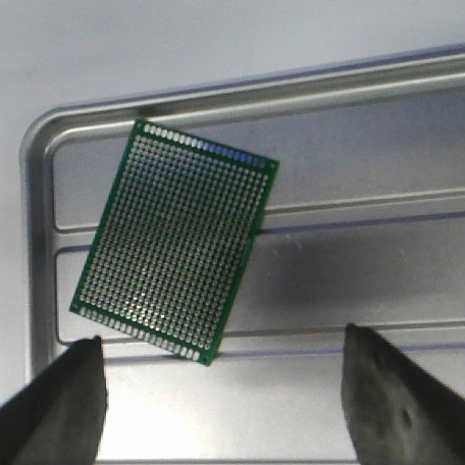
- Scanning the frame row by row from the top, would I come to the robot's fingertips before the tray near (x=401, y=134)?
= no
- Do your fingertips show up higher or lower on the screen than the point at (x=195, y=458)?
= higher
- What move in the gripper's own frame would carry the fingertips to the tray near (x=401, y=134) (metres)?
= right 0.062; up 0.043; forward 0.074
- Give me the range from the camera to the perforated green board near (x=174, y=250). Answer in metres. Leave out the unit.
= 0.187
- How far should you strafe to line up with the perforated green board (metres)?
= left 0.017
